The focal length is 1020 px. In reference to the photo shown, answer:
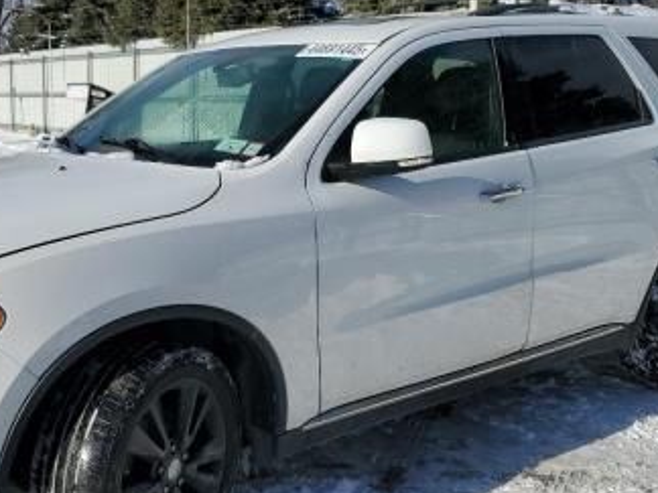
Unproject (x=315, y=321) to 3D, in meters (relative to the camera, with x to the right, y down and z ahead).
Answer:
(-0.04, 0.25, 3.32)

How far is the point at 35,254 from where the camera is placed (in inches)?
106

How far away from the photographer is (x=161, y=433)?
2.97 metres

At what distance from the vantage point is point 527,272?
4.11 meters

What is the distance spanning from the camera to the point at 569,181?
14.0 ft

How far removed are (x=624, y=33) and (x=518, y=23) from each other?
0.82 meters

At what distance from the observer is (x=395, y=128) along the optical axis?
339 centimetres

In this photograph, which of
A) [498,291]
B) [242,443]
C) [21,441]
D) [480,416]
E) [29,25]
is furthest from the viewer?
[29,25]

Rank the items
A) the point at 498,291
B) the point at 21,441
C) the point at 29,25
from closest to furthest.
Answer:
the point at 21,441
the point at 498,291
the point at 29,25

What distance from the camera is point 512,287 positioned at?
13.3 feet

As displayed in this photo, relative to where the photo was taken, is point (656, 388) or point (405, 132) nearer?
point (405, 132)

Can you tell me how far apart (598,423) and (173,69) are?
8.20 feet

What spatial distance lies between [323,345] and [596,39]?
2238 millimetres

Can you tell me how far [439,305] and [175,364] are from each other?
1.18 metres

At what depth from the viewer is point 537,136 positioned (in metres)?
4.24

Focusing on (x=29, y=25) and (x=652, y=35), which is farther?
(x=29, y=25)

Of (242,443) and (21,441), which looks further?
(242,443)

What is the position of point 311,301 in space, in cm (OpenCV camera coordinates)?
(-6, 18, 330)

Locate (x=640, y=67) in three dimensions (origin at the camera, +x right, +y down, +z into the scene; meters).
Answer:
(1.44, -0.83, 4.92)

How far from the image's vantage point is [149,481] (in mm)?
2958

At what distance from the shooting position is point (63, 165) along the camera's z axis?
355 cm

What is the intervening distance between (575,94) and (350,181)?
1.51 meters

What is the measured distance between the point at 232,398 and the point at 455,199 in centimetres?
117
